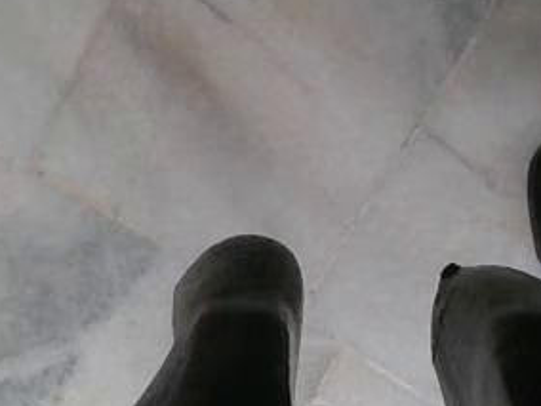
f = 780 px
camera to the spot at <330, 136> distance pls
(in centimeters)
~65.4 centimeters
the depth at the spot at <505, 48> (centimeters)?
~61.4 centimeters
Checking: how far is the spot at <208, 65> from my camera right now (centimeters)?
~66.8 centimeters
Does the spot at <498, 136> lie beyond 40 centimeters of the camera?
yes
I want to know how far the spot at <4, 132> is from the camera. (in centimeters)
~71.8 centimeters
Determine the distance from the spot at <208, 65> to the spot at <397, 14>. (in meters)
~0.165 meters
